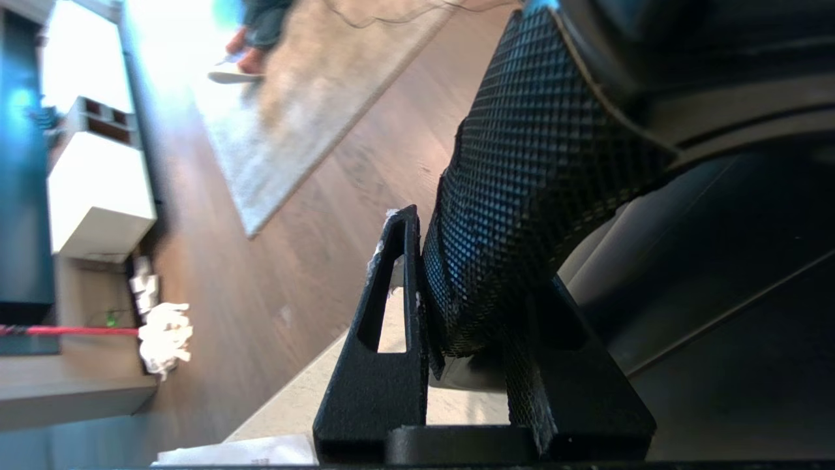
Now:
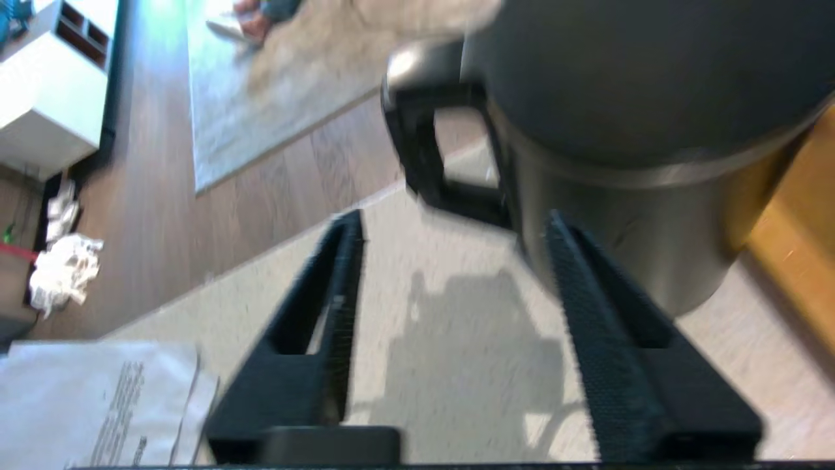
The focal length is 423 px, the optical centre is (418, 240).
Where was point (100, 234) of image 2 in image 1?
[183, 296]
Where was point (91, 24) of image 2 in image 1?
[109, 108]
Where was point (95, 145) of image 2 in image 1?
[151, 217]
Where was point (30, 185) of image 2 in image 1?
[112, 270]
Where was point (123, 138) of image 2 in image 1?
[172, 205]
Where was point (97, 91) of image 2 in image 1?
[136, 168]
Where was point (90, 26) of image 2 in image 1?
[110, 110]
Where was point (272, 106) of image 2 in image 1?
[290, 134]
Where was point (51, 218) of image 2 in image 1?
[138, 293]
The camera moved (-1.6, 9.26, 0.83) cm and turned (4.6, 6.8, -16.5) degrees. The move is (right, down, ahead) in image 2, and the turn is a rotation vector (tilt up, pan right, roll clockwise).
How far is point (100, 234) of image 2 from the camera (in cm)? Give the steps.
Match in image 1: (183, 296)
Lens distortion: small
Without the rotation = (183, 296) rotated by (-4.6, -6.8, 16.5) degrees = (99, 253)
Disparity in y = 253 - 234 = 19 px
Pixels from centre = 253 - 240 = 13 px
Depth = (focal length * move down - pixels from centre * move ahead) / disparity = (423 * 9.26 - 13 * 0.83) / 19 = (3916.98 - 10.79) / 19 = 3906.19 / 19 = 205.6 cm
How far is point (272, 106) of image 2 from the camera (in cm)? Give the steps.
Match in image 1: (290, 134)
Lens distortion: small
Without the rotation = (290, 134) rotated by (-4.6, -6.8, 16.5) degrees = (269, 126)
Disparity in y = 126 - 106 = 20 px
Pixels from centre = 126 - 240 = -114 px
Depth = (focal length * move down - pixels from centre * move ahead) / disparity = (423 * 9.26 - (-114) * 0.83) / 20 = (3916.98 - (-94.62)) / 20 = 4011.6 / 20 = 200.6 cm
